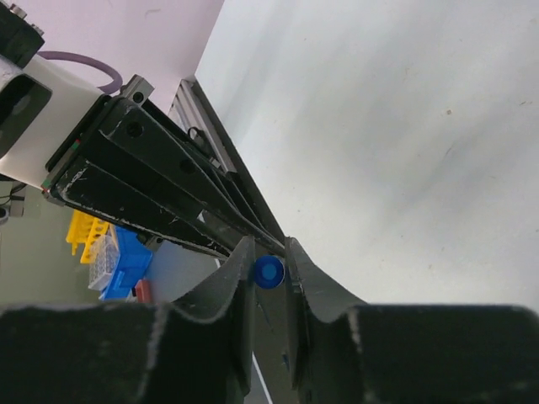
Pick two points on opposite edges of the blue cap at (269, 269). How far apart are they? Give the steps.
Actual span ≈ 1.3 cm
Opposite edges: (269, 255), (269, 289)
Span in the image = 289 - 255 = 34 px
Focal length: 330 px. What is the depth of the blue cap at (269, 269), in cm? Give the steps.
Depth = focal length × actual span / span in the image = 330 × 1.3 / 34 = 12.6 cm
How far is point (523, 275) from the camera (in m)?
0.246
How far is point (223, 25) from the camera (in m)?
0.693
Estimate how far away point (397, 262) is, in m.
0.329
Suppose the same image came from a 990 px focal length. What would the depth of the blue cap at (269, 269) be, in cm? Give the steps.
Depth = focal length × actual span / span in the image = 990 × 1.3 / 34 = 37.9 cm
